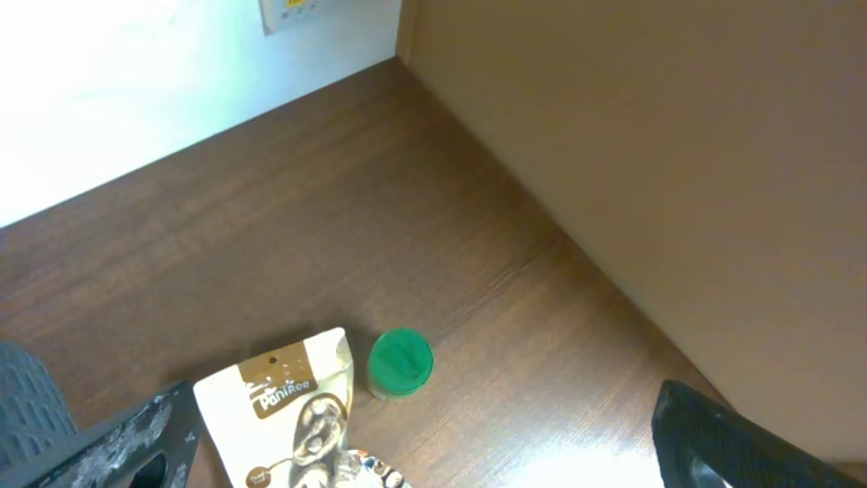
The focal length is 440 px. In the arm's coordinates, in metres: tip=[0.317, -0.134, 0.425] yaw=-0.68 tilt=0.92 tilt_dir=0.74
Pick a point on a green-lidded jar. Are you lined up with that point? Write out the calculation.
Green-lidded jar: at (401, 354)
Going straight down, the gripper lands at: (355, 453)
Offset right in the image ≈ 0.039 m
Offset up in the image ≈ 0.092 m
Image right, in the arm's axes = (cos(yaw), sin(yaw)) = (cos(-0.68), sin(-0.68)) = (0.778, -0.629)
Image up, in the arm's axes = (-sin(yaw), cos(yaw)) = (0.629, 0.778)
Move = offset right × image right + offset up × image up = 0.039 × (0.778, -0.629) + 0.092 × (0.629, 0.778) = (0.088, 0.047) m
New position = tip + move = (0.317, -0.134) + (0.088, 0.047) = (0.405, -0.087) m
Distance to move = √(0.088² + 0.047²) = 0.100 m
Lined up (within 0.02 m)? 0.100 ≥ 0.02, so no
